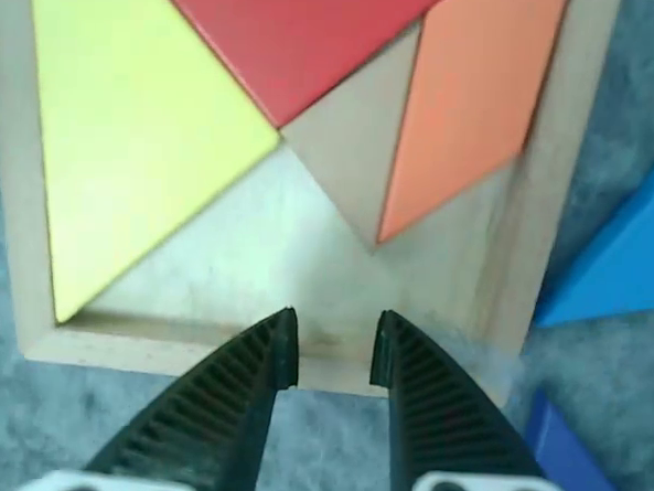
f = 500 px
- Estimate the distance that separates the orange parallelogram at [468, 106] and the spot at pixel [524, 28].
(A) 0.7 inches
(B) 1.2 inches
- A
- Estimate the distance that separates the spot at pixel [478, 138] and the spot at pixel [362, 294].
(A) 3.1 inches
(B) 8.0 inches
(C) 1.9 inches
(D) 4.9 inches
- C
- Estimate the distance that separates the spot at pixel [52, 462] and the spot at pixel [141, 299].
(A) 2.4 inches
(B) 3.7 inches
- A
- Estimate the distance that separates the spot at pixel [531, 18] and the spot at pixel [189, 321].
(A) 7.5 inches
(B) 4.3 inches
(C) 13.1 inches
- B
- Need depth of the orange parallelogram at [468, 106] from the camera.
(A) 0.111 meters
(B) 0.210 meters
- A
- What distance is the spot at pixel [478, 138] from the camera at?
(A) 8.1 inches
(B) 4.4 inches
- B
